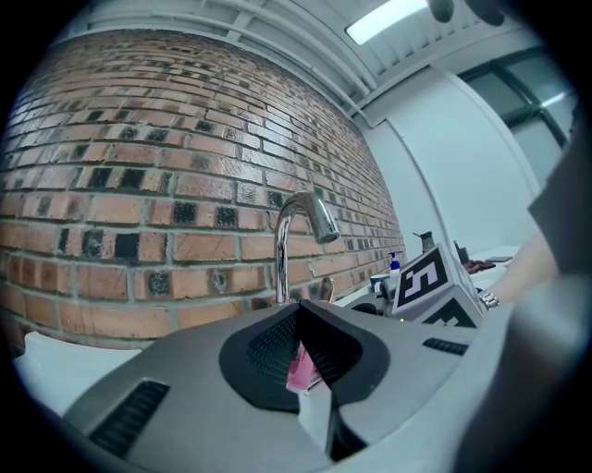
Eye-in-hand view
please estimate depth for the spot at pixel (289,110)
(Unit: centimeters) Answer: It's 52.1 cm away.
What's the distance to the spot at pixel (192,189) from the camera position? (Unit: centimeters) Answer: Close to 22.6 cm.
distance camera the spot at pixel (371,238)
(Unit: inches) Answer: Somewhere near 25.8 in.
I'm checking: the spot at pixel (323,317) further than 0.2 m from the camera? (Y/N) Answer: N
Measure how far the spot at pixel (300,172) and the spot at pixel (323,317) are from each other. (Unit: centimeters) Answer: About 44.2 cm.
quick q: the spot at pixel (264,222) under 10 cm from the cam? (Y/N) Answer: N
